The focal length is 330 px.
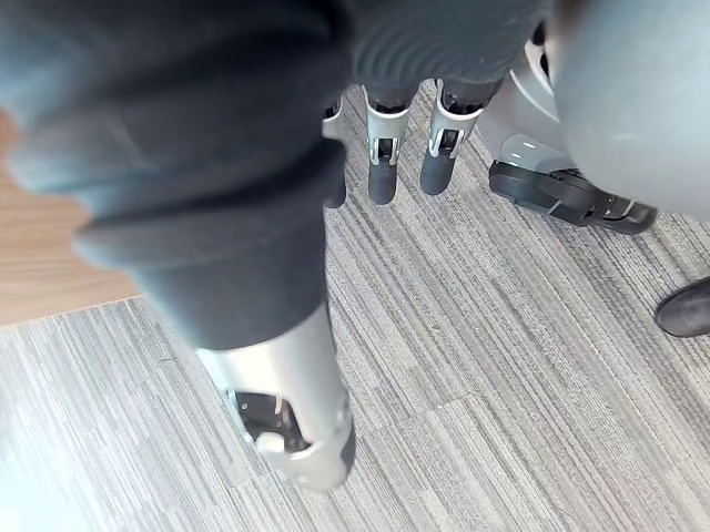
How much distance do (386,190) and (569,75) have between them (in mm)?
101

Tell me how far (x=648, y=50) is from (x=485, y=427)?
647mm

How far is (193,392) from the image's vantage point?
1.076m

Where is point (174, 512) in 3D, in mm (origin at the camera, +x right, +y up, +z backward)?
(-653, -896, -1288)

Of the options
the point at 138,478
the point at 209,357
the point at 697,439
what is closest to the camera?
the point at 209,357

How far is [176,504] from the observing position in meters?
1.267

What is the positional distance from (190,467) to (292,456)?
54.02 inches

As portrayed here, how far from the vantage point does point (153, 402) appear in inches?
48.02

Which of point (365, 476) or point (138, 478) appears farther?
point (138, 478)

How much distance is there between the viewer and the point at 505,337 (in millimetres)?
571

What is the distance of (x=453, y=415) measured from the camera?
643 millimetres

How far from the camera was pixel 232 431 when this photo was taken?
100.5 cm

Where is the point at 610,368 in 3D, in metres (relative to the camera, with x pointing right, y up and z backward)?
(0.399, -0.135, -0.505)

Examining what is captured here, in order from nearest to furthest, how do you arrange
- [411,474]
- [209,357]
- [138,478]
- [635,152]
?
[209,357]
[635,152]
[411,474]
[138,478]

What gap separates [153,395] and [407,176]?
3.840 feet

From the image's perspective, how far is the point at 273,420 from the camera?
64 millimetres

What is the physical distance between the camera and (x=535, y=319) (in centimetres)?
54.4

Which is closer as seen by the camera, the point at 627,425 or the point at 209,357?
the point at 209,357

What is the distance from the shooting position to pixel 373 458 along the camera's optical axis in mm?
757

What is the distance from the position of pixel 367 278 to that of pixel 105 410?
1.427 meters

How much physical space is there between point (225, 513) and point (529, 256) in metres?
1.207

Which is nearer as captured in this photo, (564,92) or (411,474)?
(564,92)

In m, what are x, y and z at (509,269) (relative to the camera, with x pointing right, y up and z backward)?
(0.268, 0.015, -0.549)
